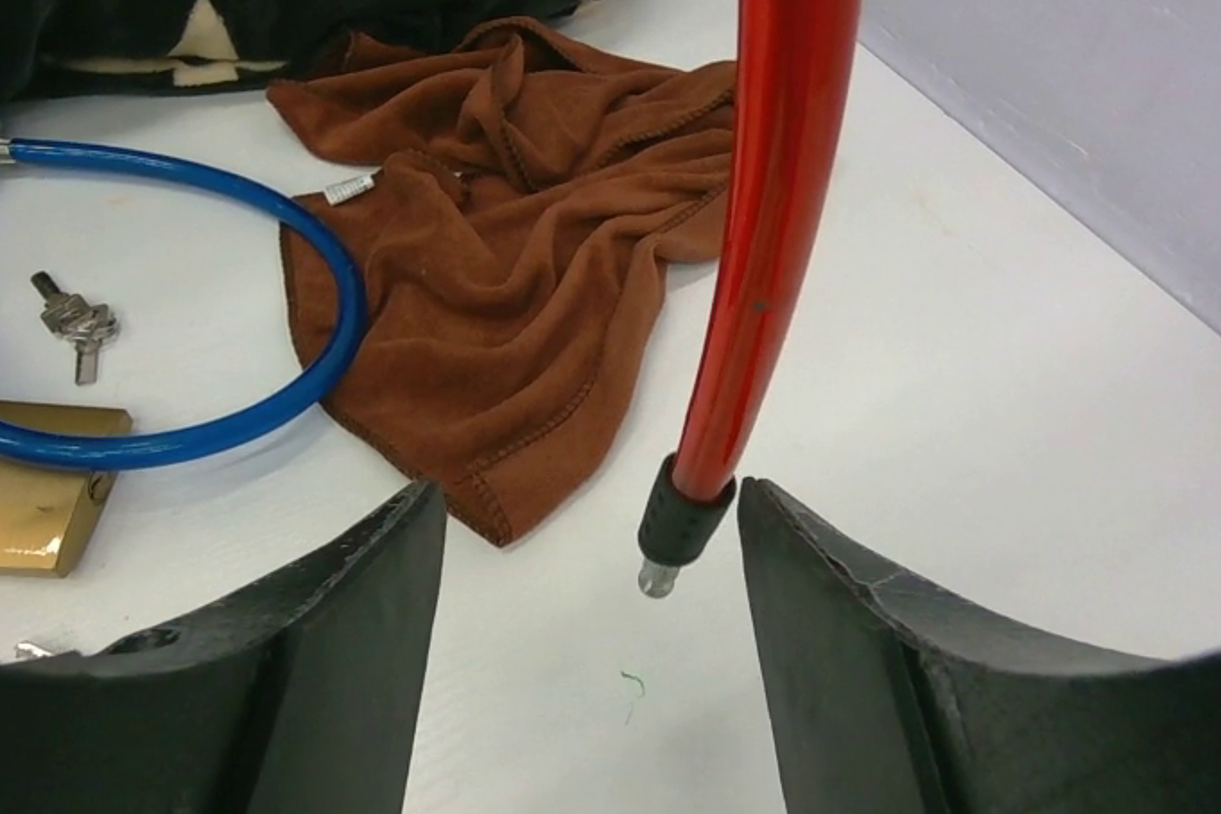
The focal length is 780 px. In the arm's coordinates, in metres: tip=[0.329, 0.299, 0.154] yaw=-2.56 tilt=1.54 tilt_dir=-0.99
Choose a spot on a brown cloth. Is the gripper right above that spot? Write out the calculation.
Brown cloth: pixel (549, 144)
Where the gripper would land: (531, 709)
Error right in the image ~ -0.008 m (measured parallel to the ground, though from here the point appears right of the landing spot)
Error up in the image ~ 0.282 m
Image right, in the arm's axes = (cos(yaw), sin(yaw)) = (cos(-2.56), sin(-2.56)) = (-0.836, -0.549)
Image up, in the arm's axes = (-sin(yaw), cos(yaw)) = (0.549, -0.836)
Move = error right * image right + error up * image up = -0.008 * (-0.836, -0.549) + 0.282 * (0.549, -0.836) = (0.162, -0.231) m
New position = tip + move = (0.329, 0.299) + (0.162, -0.231) = (0.491, 0.068) m
Distance to move = sqrt(0.162**2 + (-0.231)**2) = 0.282 m
Lined up (within 0.02 m)? 0.282 >= 0.02, so no
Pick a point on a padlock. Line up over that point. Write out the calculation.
Padlock: pixel (4, 519)
Where the gripper would land: (531, 709)
Error right in the image ~ -0.184 m
Error up in the image ~ 0.049 m
Image right, in the arm's axes = (cos(yaw), sin(yaw)) = (cos(-2.56), sin(-2.56)) = (-0.836, -0.549)
Image up, in the arm's axes = (-sin(yaw), cos(yaw)) = (0.549, -0.836)
Move = error right * image right + error up * image up = -0.184 * (-0.836, -0.549) + 0.049 * (0.549, -0.836) = (0.181, 0.060) m
New position = tip + move = (0.329, 0.299) + (0.181, 0.060) = (0.510, 0.359) m
Distance to move = sqrt(0.181**2 + 0.060**2) = 0.191 m
Lined up before moving (within 0.02 m)? 0.191 >= 0.02, so no
